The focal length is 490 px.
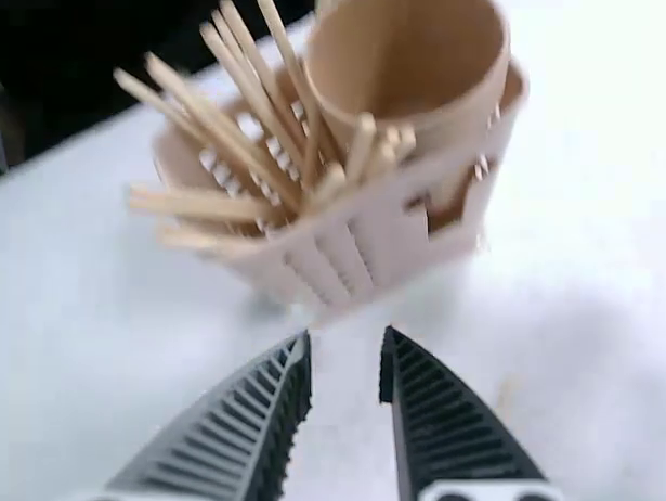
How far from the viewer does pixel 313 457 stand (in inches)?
12.16

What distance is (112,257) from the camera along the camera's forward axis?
15.62 inches

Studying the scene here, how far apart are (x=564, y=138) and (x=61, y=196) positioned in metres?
0.407

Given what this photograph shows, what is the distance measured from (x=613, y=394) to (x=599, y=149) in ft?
0.518

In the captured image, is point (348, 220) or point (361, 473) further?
point (361, 473)

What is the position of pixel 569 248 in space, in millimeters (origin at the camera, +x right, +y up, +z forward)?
(150, 1, 310)

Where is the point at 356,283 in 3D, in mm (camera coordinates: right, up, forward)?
(14, -20, 296)

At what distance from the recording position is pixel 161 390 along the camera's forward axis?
350 mm

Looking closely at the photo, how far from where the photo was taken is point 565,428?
0.918 ft

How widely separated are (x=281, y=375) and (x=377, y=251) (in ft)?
0.519

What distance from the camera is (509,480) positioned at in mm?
78

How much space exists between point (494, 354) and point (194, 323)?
0.210 metres

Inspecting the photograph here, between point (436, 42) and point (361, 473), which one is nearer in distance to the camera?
point (436, 42)

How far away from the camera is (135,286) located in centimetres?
38.3

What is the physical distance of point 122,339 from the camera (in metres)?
0.371

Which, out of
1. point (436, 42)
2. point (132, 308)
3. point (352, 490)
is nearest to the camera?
point (436, 42)

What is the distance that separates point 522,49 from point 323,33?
22.6cm

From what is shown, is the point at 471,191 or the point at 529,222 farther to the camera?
the point at 529,222

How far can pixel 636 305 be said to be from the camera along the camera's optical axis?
0.954 feet

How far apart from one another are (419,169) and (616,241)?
0.586 ft

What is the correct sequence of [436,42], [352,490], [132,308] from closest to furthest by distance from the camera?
[436,42] → [352,490] → [132,308]

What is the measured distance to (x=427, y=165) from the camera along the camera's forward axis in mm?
199

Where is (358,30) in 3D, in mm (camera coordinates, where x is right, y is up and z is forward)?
(11, 94, 210)
